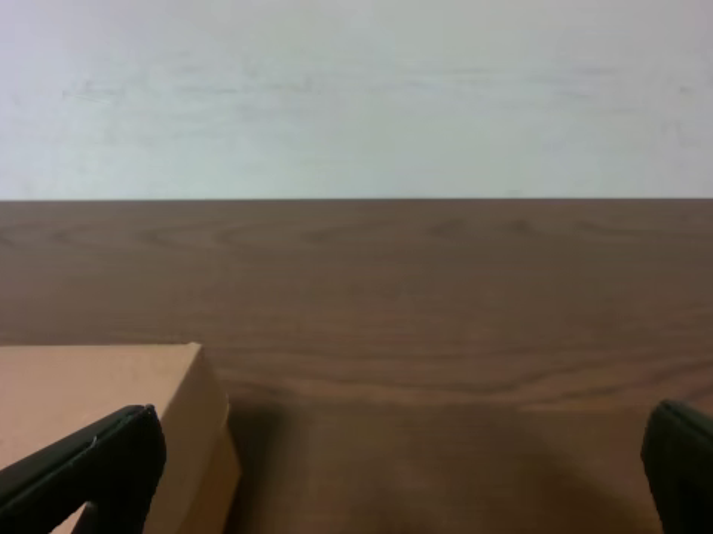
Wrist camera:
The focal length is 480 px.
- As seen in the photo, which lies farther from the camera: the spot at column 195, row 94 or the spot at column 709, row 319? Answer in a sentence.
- The spot at column 195, row 94 sits farther back.
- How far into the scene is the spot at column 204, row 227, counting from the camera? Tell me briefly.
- About 58.3 cm.
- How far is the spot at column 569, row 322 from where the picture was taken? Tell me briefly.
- 38.2 cm.
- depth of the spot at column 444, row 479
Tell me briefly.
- 27.2 cm, roughly.
